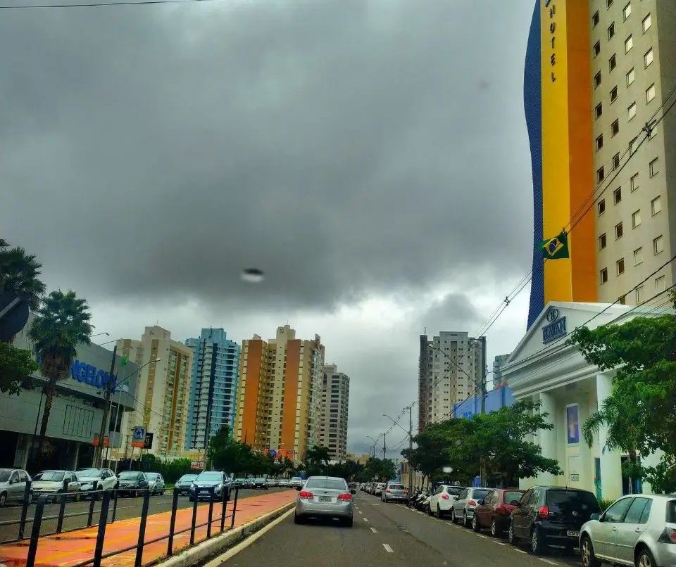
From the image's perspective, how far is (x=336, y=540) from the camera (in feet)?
55.6

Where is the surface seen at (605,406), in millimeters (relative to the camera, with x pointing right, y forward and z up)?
(6570, 17547, -3038)

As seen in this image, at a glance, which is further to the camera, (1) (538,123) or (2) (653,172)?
(1) (538,123)

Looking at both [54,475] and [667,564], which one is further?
[54,475]

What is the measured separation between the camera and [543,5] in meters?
60.4

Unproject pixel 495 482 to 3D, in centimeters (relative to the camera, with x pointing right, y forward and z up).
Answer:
(978, 4434, -1236)

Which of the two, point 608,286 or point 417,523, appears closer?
point 417,523

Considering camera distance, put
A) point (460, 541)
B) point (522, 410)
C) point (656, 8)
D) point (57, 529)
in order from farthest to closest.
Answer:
point (656, 8) > point (522, 410) > point (460, 541) > point (57, 529)

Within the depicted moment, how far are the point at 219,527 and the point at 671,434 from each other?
413 inches

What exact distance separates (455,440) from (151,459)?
46967 mm

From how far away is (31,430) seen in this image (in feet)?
166

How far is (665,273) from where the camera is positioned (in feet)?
136

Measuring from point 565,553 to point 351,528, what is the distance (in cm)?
617

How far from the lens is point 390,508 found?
42219mm

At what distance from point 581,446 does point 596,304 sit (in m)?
8.37

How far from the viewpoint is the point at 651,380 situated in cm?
1573

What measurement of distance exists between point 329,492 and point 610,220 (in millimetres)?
34419

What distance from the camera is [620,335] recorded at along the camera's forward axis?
669 inches

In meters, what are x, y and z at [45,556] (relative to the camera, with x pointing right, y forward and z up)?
(-4.12, 10.04, -3.85)

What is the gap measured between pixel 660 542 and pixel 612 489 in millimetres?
24179

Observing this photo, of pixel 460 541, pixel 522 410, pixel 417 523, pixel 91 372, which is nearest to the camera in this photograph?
pixel 460 541

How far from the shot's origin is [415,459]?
233 ft

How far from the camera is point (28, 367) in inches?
1271
